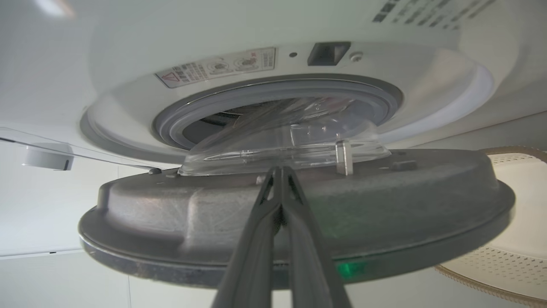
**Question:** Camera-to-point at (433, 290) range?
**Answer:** About 0.494 m.

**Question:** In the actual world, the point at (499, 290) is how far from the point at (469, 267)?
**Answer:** About 0.067 m.

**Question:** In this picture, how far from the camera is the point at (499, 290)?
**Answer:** About 0.351 m.

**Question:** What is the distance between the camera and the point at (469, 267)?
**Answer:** About 0.417 m.

